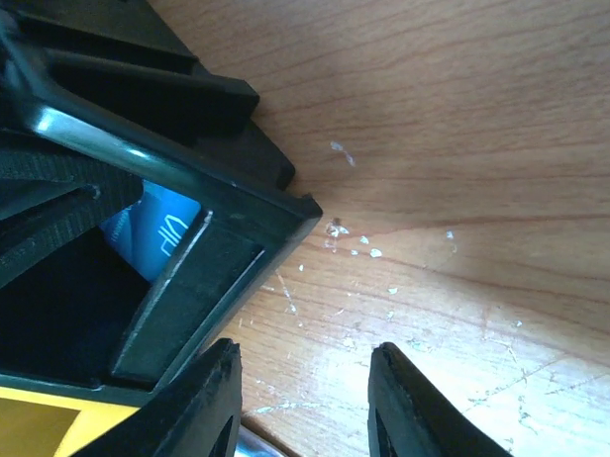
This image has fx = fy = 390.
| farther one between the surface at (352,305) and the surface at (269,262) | the surface at (352,305) |
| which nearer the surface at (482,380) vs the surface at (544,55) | the surface at (544,55) |
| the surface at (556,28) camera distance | 87 millimeters |
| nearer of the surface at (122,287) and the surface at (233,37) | the surface at (233,37) |
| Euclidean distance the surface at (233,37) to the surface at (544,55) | 103 millimeters |
